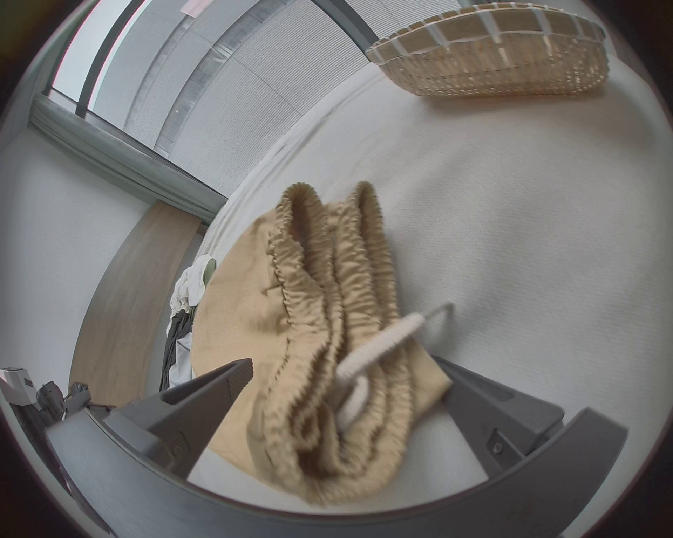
Q1. If I'm looking through this camera, how far away is the point at (178, 349)?
A1. 317 mm

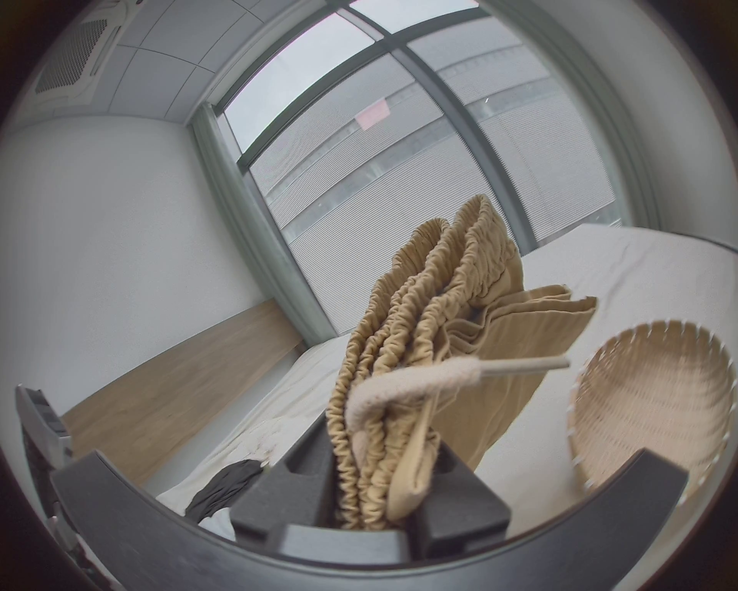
Q2. If I'm looking through this camera, how far away is the point at (275, 210)?
A2. 1381 mm

